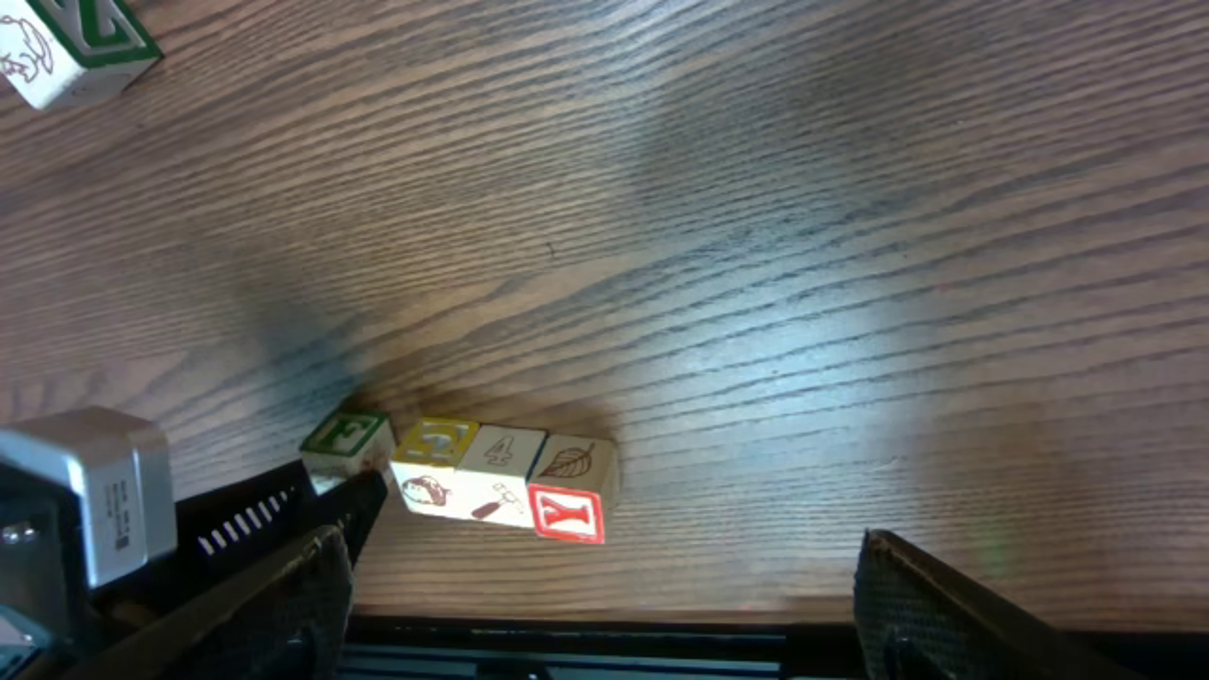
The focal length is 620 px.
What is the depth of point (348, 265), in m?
0.241
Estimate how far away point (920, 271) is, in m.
0.186
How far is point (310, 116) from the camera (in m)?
0.209
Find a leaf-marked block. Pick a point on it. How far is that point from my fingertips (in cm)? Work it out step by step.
Where the fingertips would meet: at (597, 562), depth ≈ 9.5 cm
Leaf-marked block: at (577, 471), depth ≈ 24.4 cm
Ahead = object depth − fingertip depth = 24.4 − 9.5 = 14.9 cm
Right of the fingertips ≈ -0.8 cm
Down from the fingertips ≈ 1.8 cm
Total distance = √(ahead² + right² + down²) = √(14.9² + (-0.8)² + 1.8²) = 15.0 cm
